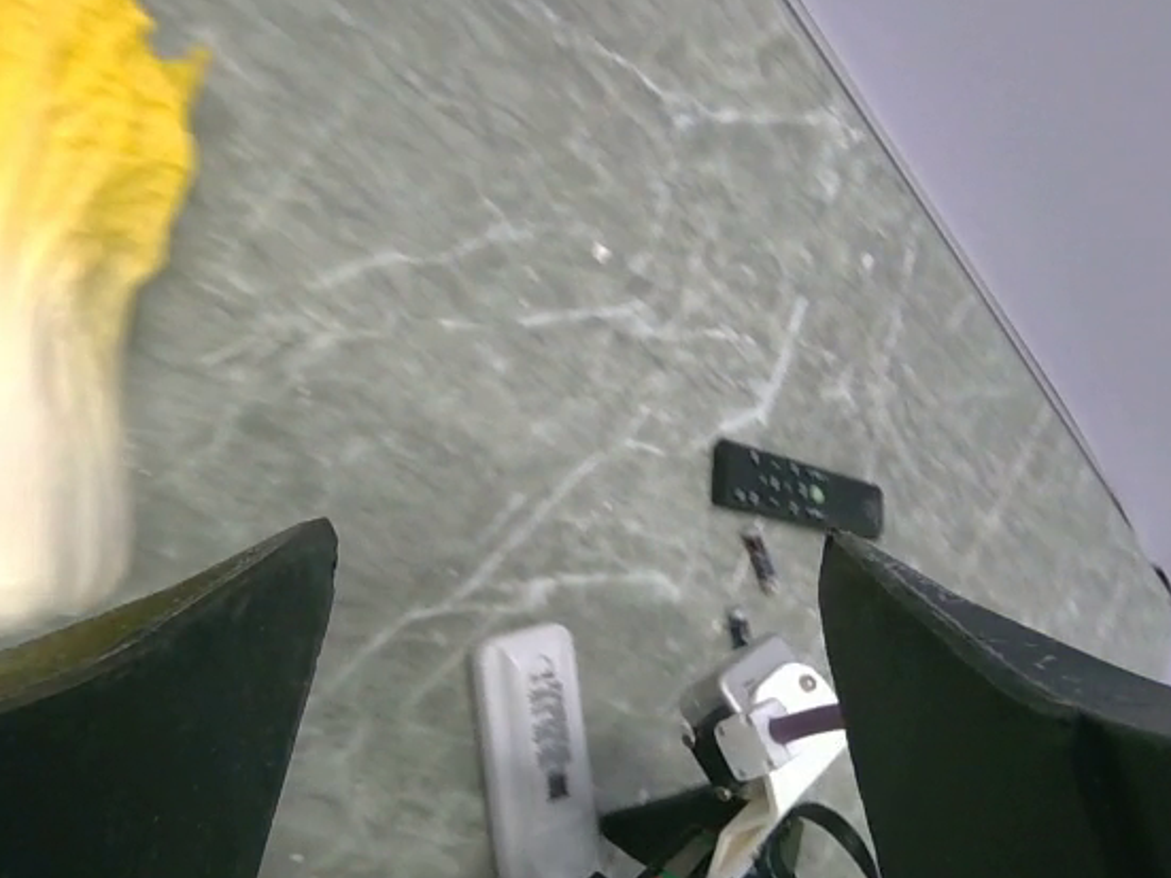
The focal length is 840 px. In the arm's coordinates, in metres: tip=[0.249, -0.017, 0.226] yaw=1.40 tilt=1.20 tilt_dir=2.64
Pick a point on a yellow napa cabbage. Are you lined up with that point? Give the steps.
Yellow napa cabbage: pixel (62, 139)
Spot straight below the gripper: (224, 573)
Gap right in the image ≈ -0.077 m
Gap up in the image ≈ 0.110 m
Image right, in the arm's axes = (cos(yaw), sin(yaw)) = (cos(1.40), sin(1.40)) = (0.170, 0.985)
Image up, in the arm's axes = (-sin(yaw), cos(yaw)) = (-0.985, 0.170)
Move = gap right * image right + gap up * image up = -0.077 * (0.170, 0.985) + 0.110 * (-0.985, 0.170) = (-0.121, -0.057) m
Target = tip + move = (0.249, -0.017) + (-0.121, -0.057) = (0.128, -0.074) m
Distance to move = sqrt((-0.121)^2 + (-0.057)^2) = 0.134 m
Lined up (within 0.02 m)? 0.134 >= 0.02, so no
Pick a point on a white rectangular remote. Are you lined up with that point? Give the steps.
White rectangular remote: pixel (538, 772)
Spot straight below the gripper: (224, 573)
Gap right in the image ≈ 0.131 m
Gap up in the image ≈ -0.081 m
Image right, in the arm's axes = (cos(yaw), sin(yaw)) = (cos(1.40), sin(1.40)) = (0.170, 0.985)
Image up, in the arm's axes = (-sin(yaw), cos(yaw)) = (-0.985, 0.170)
Move = gap right * image right + gap up * image up = 0.131 * (0.170, 0.985) + (-0.081) * (-0.985, 0.170) = (0.102, 0.115) m
Target = tip + move = (0.249, -0.017) + (0.102, 0.115) = (0.351, 0.098) m
Distance to move = sqrt(0.102^2 + 0.115^2) = 0.154 m
Lined up (within 0.02 m)? 0.154 >= 0.02, so no
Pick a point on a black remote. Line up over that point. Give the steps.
Black remote: pixel (761, 483)
Spot straight below the gripper: (224, 573)
Gap right in the image ≈ 0.284 m
Gap up in the image ≈ 0.063 m
Image right, in the arm's axes = (cos(yaw), sin(yaw)) = (cos(1.40), sin(1.40)) = (0.170, 0.985)
Image up, in the arm's axes = (-sin(yaw), cos(yaw)) = (-0.985, 0.170)
Move = gap right * image right + gap up * image up = 0.284 * (0.170, 0.985) + 0.063 * (-0.985, 0.170) = (-0.014, 0.290) m
Target = tip + move = (0.249, -0.017) + (-0.014, 0.290) = (0.235, 0.273) m
Distance to move = sqrt((-0.014)^2 + 0.290^2) = 0.290 m
Lined up before moving (within 0.02 m)? 0.290 >= 0.02, so no
